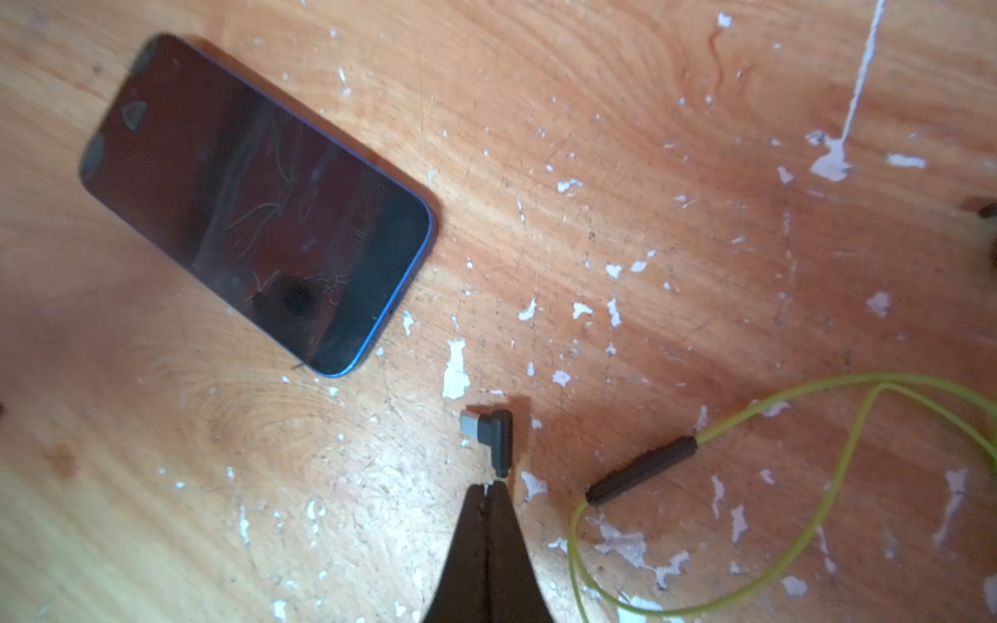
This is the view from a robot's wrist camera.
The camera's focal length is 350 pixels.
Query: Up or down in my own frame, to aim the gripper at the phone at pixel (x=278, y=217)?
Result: up
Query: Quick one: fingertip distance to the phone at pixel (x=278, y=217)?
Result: approximately 12.5 centimeters
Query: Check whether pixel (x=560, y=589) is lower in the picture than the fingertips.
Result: yes
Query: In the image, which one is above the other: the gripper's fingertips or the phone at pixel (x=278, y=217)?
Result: the phone at pixel (x=278, y=217)
